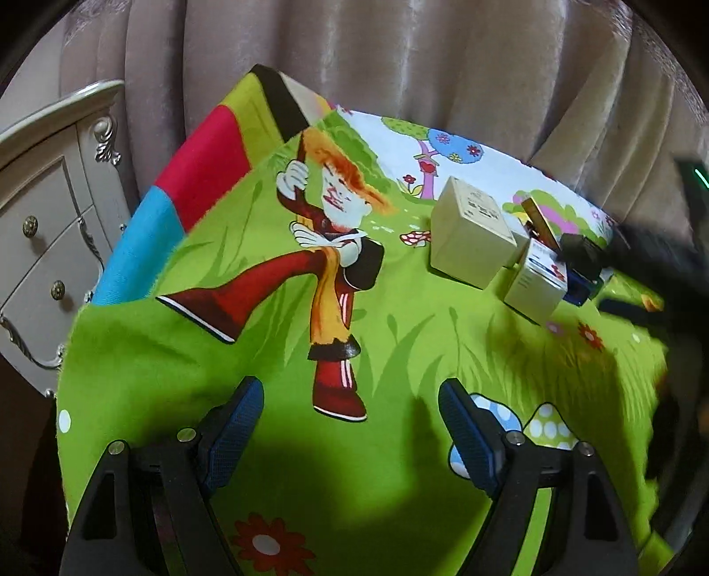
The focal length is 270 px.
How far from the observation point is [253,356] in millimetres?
113

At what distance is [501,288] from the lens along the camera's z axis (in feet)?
0.688

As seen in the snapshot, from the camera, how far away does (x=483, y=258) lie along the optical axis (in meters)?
0.184

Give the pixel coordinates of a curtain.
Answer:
(399, 58)

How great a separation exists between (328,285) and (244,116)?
0.410 ft

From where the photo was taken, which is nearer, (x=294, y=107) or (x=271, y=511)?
(x=271, y=511)

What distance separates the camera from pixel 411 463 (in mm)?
110

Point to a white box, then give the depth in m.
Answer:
(536, 284), 0.171 m

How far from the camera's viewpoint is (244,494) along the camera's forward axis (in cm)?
8.9

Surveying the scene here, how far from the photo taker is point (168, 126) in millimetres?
317

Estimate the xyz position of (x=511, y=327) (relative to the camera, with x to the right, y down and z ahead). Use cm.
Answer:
(12.0, 1.6, 17.8)

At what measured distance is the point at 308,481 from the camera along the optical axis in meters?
0.100

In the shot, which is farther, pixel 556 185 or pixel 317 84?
pixel 556 185

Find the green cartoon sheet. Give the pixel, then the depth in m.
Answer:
(399, 337), 0.162 m

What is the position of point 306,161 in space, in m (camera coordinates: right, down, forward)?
(-0.035, -0.116, 0.197)

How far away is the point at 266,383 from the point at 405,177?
0.318 meters

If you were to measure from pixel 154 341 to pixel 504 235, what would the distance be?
213 millimetres

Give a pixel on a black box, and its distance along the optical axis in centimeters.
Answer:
(581, 253), 19.7 centimeters

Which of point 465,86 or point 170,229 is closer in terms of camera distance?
point 170,229

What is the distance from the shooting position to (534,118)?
0.988ft

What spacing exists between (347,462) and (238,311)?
3.22 inches

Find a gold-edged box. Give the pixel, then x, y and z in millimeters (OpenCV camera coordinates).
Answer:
(539, 217), at (195, -91, 223)

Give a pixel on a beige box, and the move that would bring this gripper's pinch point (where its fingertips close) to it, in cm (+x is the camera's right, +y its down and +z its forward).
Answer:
[470, 239], offset (8.6, -8.2, 4.9)
